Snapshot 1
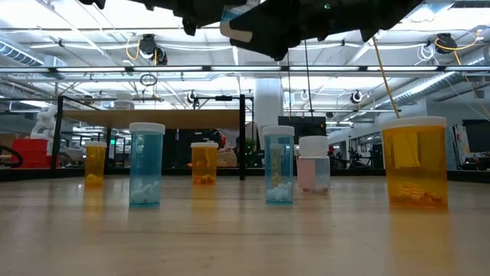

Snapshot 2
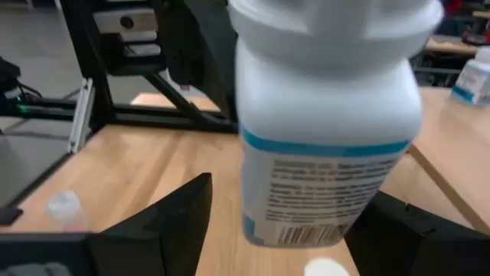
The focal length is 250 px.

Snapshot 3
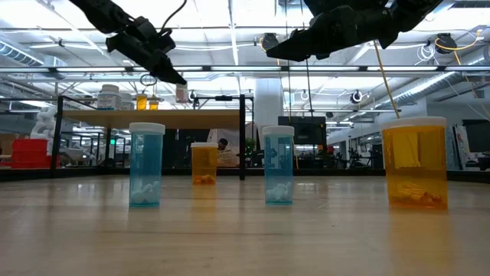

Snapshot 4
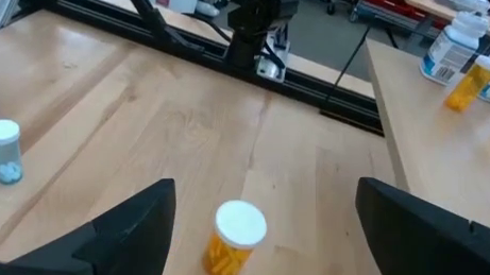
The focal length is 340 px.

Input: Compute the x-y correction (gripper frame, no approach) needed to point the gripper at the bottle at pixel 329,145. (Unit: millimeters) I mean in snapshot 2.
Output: 6 millimeters right / 37 millimeters up
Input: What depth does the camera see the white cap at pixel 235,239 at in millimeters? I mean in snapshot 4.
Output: ~276 millimeters
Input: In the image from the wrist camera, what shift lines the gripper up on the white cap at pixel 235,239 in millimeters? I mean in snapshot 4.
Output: 8 millimeters left / 122 millimeters down
